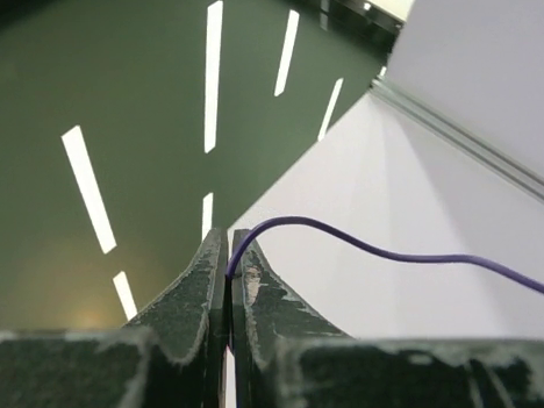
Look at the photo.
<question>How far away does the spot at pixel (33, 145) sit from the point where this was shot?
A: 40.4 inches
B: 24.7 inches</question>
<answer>A: 40.4 inches</answer>
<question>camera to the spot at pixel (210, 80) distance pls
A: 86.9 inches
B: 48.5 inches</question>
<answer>B: 48.5 inches</answer>
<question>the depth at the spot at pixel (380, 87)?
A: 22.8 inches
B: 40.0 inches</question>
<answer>B: 40.0 inches</answer>
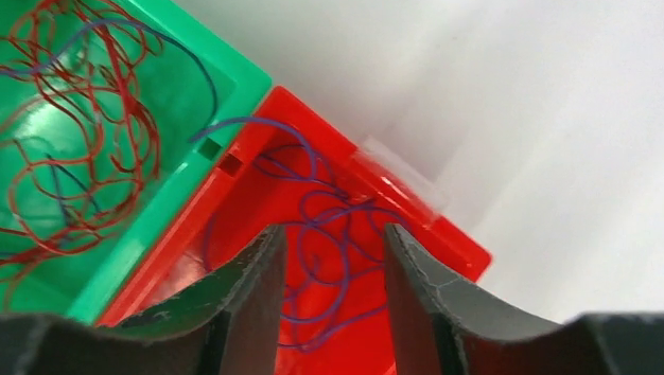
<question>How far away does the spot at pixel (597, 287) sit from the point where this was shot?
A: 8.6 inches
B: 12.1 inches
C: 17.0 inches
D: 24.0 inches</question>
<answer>B: 12.1 inches</answer>
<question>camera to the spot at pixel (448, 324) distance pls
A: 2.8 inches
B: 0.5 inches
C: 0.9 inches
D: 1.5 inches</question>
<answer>A: 2.8 inches</answer>
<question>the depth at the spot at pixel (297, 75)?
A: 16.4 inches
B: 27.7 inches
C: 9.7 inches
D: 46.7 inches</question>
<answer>C: 9.7 inches</answer>
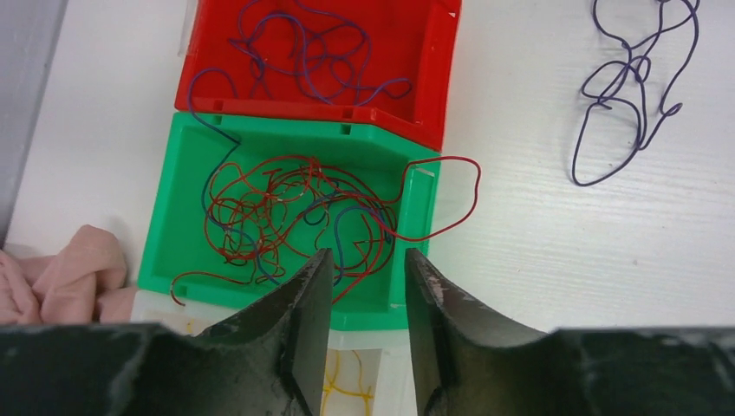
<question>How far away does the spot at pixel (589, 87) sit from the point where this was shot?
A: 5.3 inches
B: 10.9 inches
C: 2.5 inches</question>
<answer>B: 10.9 inches</answer>
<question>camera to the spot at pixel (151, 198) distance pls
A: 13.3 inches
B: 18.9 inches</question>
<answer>A: 13.3 inches</answer>
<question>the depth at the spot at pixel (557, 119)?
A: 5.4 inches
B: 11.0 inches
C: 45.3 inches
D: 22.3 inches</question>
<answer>B: 11.0 inches</answer>
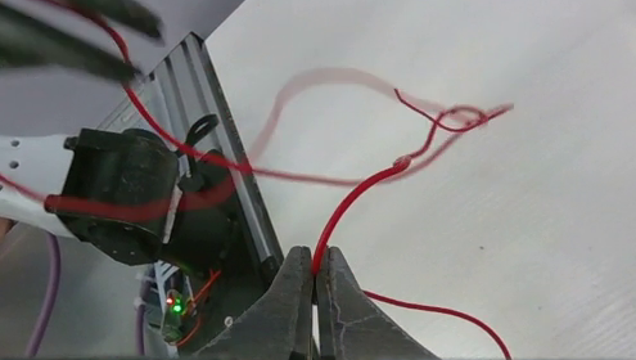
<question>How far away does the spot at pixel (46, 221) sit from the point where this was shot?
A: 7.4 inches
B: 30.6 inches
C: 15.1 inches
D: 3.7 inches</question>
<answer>C: 15.1 inches</answer>
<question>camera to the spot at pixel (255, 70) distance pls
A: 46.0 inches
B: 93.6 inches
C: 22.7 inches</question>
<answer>C: 22.7 inches</answer>
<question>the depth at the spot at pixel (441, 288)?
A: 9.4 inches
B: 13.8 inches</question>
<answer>B: 13.8 inches</answer>
